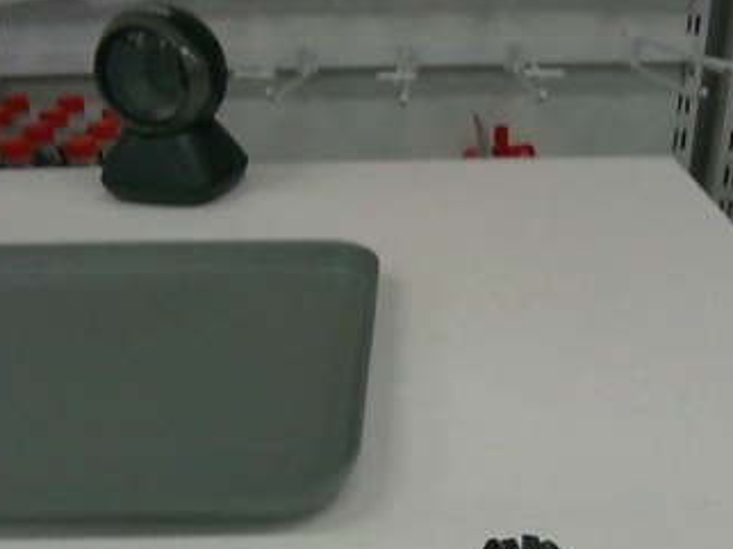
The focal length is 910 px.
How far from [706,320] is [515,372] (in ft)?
0.42

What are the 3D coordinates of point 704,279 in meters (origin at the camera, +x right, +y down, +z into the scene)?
(0.206, 0.002, 0.546)

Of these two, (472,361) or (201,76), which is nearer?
(472,361)

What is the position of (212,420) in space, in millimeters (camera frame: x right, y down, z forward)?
(-70, 67, 416)

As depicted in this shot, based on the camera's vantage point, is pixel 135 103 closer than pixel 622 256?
No

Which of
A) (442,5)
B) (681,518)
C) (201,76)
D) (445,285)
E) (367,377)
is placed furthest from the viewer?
(442,5)

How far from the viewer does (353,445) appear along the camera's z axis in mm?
366

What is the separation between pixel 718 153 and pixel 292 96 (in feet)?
1.89

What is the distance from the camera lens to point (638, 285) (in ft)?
1.78

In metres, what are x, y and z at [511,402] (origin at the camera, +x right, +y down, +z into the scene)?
(0.068, 0.060, 0.424)

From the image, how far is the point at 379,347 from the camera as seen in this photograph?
0.48 metres

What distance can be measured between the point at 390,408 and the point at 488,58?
32.91 inches

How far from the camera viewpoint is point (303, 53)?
1179mm

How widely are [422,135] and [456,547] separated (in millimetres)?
941

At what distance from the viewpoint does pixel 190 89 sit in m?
0.68

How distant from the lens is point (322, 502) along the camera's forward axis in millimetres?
347

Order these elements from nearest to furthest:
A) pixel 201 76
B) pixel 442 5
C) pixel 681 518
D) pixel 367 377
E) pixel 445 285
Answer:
1. pixel 681 518
2. pixel 367 377
3. pixel 445 285
4. pixel 201 76
5. pixel 442 5

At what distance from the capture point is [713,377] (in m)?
0.44

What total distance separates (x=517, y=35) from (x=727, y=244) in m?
0.64

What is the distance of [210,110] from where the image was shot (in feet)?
2.27

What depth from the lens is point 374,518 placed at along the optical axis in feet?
1.15

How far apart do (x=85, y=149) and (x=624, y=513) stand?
2.489ft

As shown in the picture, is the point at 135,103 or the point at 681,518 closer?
the point at 681,518
